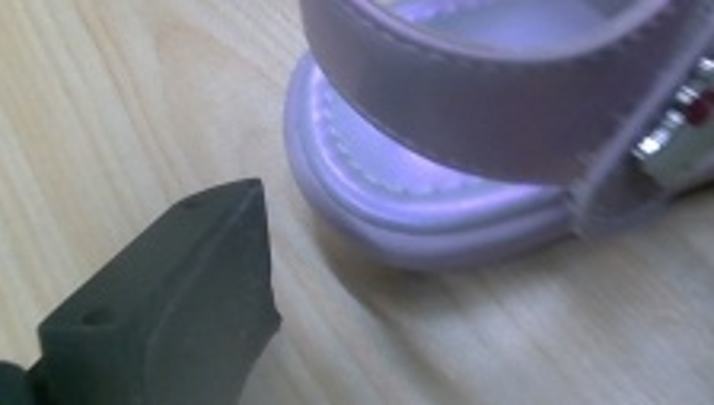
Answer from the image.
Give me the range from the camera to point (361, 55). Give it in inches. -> ~2.9 inches
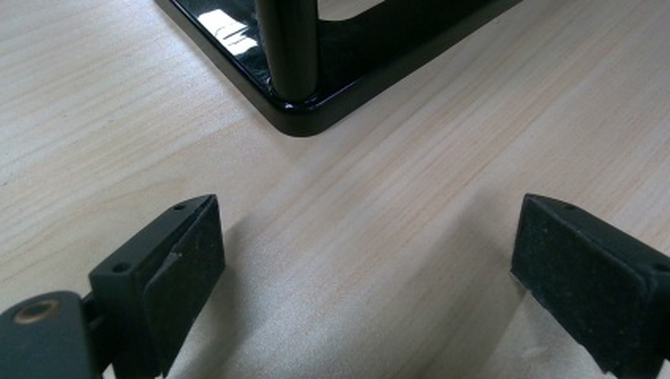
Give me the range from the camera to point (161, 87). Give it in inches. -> ~5.2 inches
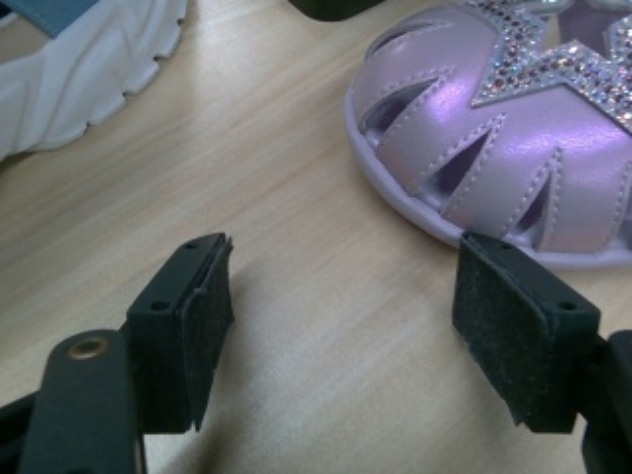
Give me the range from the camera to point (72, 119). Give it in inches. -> ~5.0 inches
